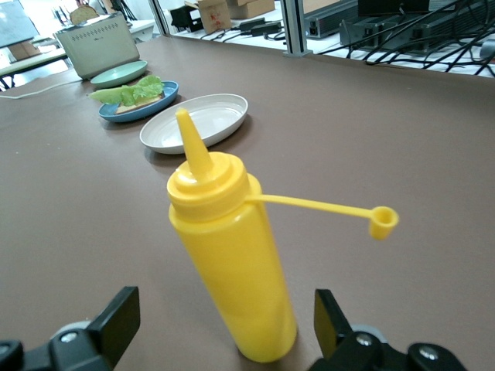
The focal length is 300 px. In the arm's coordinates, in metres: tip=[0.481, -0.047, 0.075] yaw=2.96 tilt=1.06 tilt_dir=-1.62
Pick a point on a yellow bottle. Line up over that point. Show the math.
Yellow bottle: at (232, 263)
Going straight down, the gripper lands at: (229, 295)
Error right in the picture ≈ 0.010 m
Error up in the picture ≈ -0.003 m
Picture right, in the arm's axes = (cos(yaw), sin(yaw)) = (cos(2.96), sin(2.96)) = (-0.984, 0.181)
Picture up, in the arm's axes = (-sin(yaw), cos(yaw)) = (-0.181, -0.984)
Move = error right × picture right + error up × picture up = 0.010 × (-0.984, 0.181) + (-0.003) × (-0.181, -0.984) = (-0.009, 0.005) m
New position = tip + move = (0.481, -0.047) + (-0.009, 0.005) = (0.472, -0.042) m
Distance to move = √((-0.009)² + 0.005²) = 0.010 m
Lined up before the move (within 0.02 m)? 0.010 < 0.02, so yes
